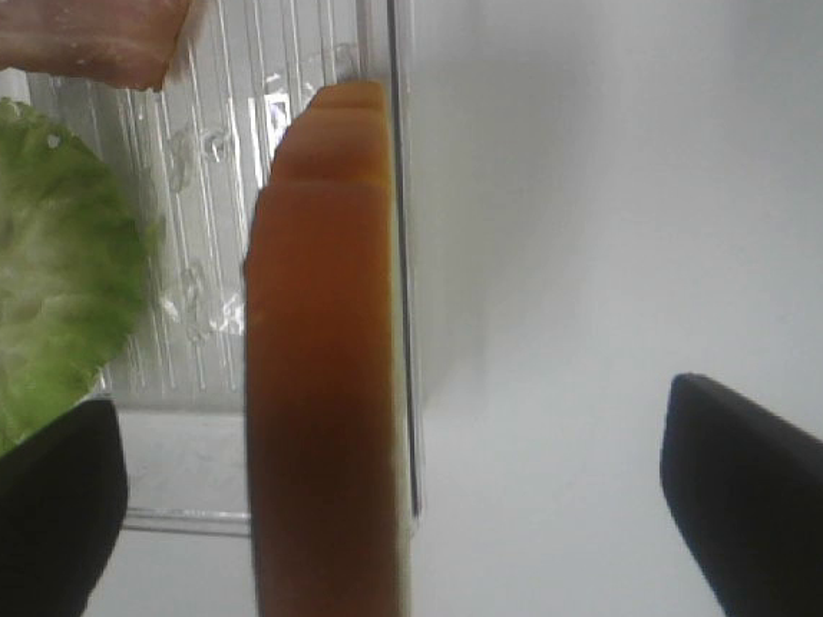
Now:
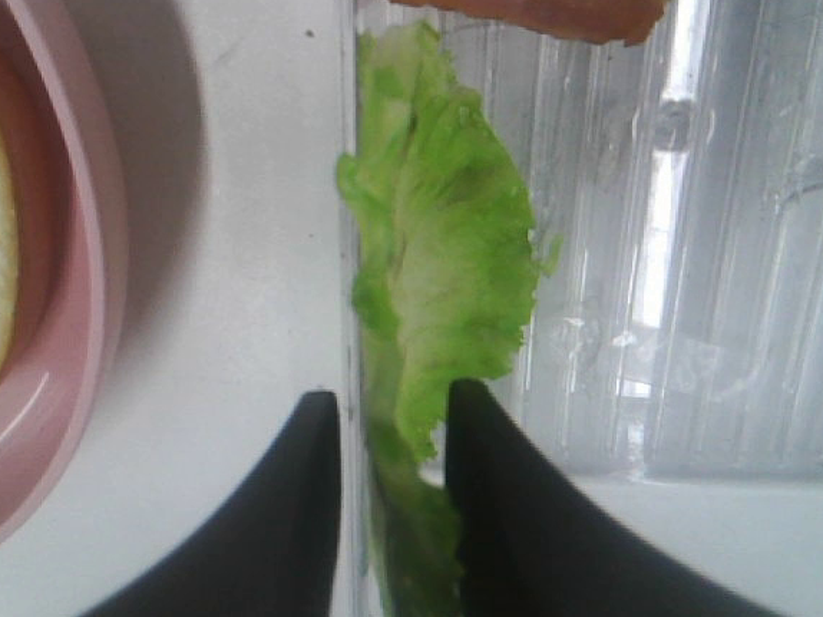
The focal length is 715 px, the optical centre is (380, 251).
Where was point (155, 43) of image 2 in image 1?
out of view
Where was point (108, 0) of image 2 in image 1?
out of view
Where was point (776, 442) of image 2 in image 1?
hidden
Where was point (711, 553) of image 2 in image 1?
hidden
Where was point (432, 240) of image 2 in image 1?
[39, 224]
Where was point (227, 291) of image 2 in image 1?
out of view
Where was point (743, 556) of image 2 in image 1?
hidden
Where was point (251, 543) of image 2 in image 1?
on the gripper
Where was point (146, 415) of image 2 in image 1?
out of view
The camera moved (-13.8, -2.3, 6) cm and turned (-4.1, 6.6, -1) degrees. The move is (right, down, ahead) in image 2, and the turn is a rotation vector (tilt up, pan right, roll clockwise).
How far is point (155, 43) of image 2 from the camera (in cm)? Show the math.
Match in image 1: out of view, so can't triangulate
Depth ≈ 15.3 cm
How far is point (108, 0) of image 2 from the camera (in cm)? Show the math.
Match in image 1: out of view, so can't triangulate
Depth ≈ 15.1 cm
